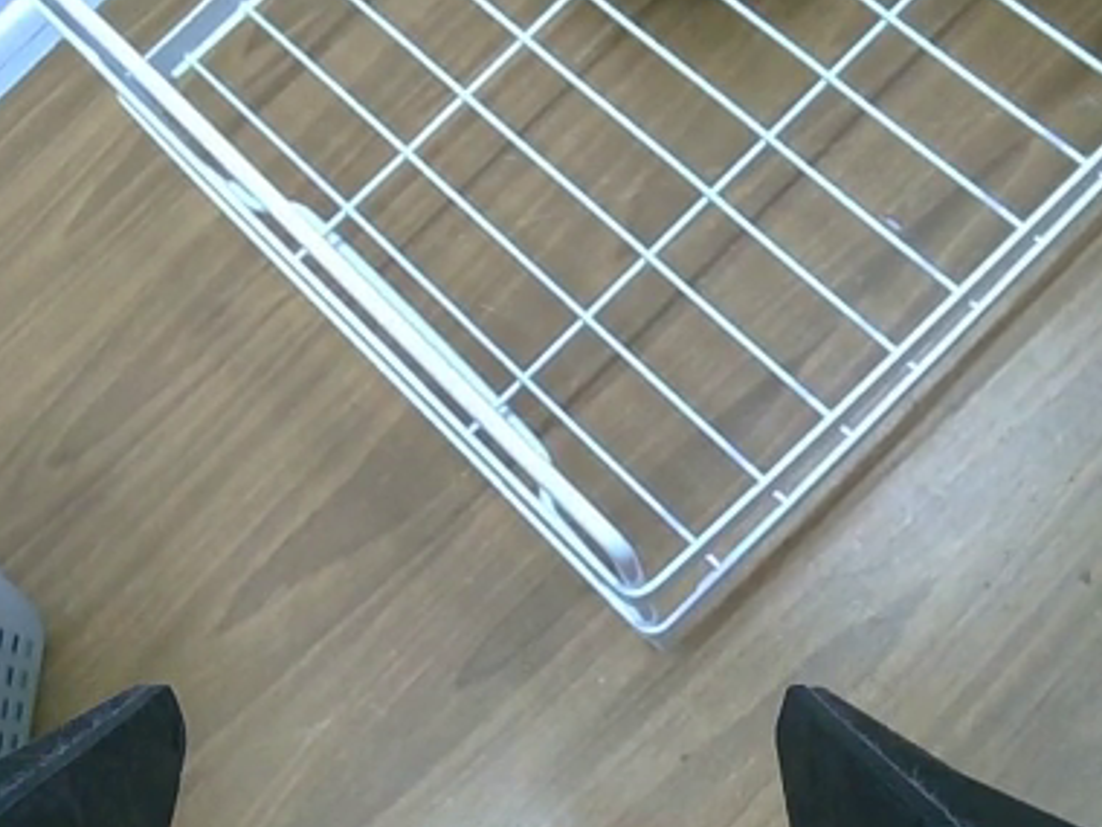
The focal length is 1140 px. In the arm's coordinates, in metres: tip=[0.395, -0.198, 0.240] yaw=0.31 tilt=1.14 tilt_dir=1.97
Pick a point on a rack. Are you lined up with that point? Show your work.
Rack: at (653, 201)
Going straight down, the gripper lands at: (629, 803)
Gap right in the picture ≈ 0.014 m
Gap up in the picture ≈ 0.205 m
Picture right, in the arm's axes = (cos(yaw), sin(yaw)) = (cos(0.31), sin(0.31)) = (0.952, 0.305)
Picture up, in the arm's axes = (-sin(yaw), cos(yaw)) = (-0.305, 0.952)
Move = gap right · picture right + gap up · picture up = 0.014 · (0.952, 0.305) + 0.205 · (-0.305, 0.952) = (-0.049, 0.199) m
Target = tip + move = (0.395, -0.198) + (-0.049, 0.199) = (0.346, 0.001) m
Distance to move = √((-0.049)² + 0.199²) = 0.205 m
Lined up (within 0.02 m)? 0.205 ≥ 0.02, so no
